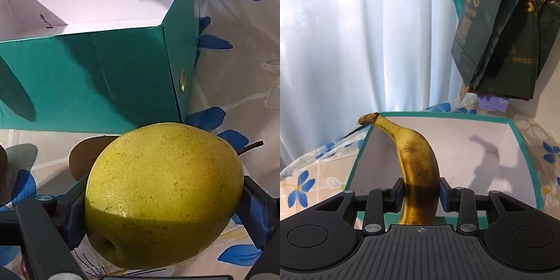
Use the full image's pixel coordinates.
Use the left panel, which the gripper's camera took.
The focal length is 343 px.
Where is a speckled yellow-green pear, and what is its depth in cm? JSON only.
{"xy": [164, 195], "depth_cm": 9.9}
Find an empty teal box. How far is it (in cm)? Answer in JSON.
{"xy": [89, 76], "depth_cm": 25.0}
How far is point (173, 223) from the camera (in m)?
0.098
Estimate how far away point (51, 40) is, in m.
0.232
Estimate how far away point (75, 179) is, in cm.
27.7
